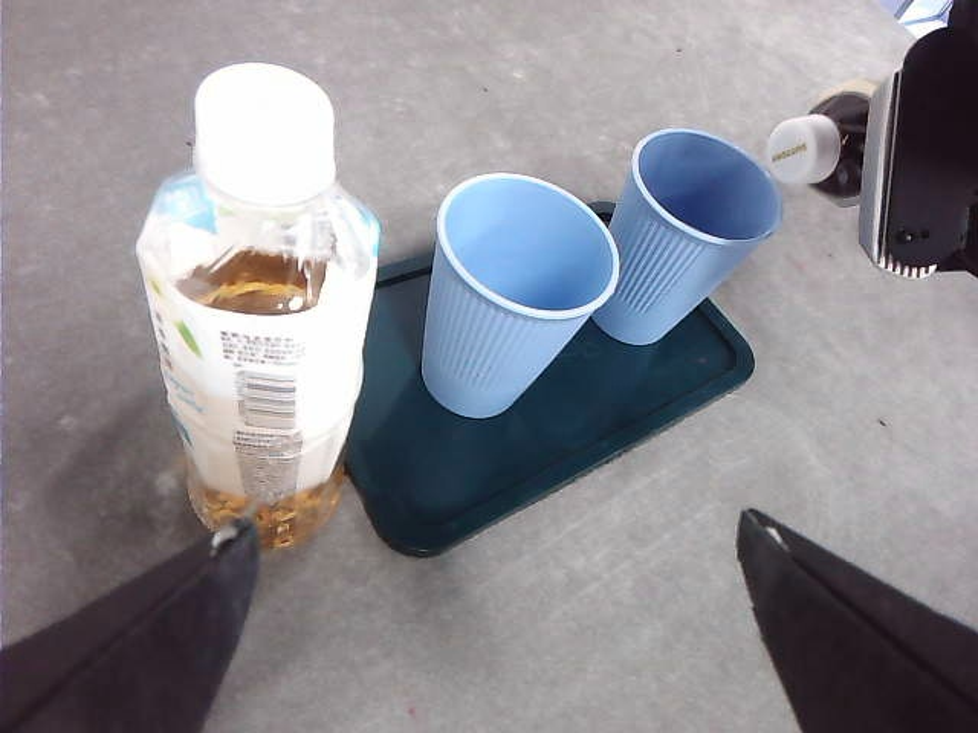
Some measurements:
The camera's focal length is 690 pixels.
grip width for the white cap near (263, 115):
0.030 meters
